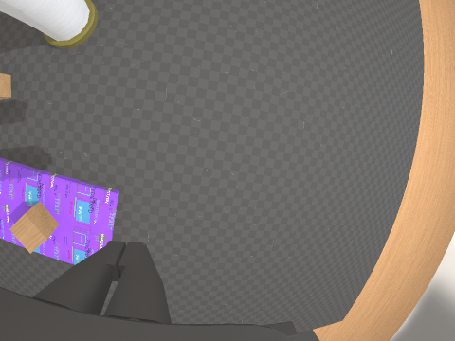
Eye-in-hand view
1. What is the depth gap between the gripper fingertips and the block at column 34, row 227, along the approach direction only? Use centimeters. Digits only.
15.2
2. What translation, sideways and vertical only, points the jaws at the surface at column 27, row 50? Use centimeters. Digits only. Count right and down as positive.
(-24.8, -16.7)
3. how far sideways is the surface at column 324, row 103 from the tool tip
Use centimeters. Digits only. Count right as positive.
25.8
